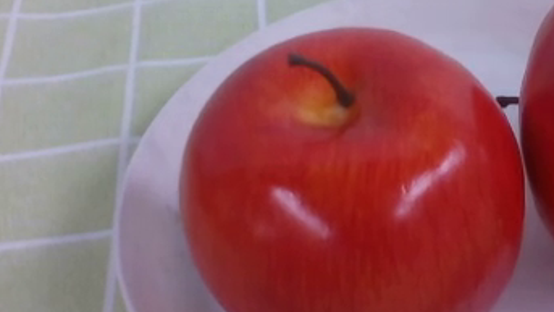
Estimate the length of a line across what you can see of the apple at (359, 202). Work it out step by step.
Real size ≈ 7.8 cm
Opposite edges: (180, 202), (524, 202)
Size in the image = 524 − 180 = 344 px
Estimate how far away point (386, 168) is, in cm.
20.1
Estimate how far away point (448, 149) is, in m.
0.206
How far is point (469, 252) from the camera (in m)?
0.206
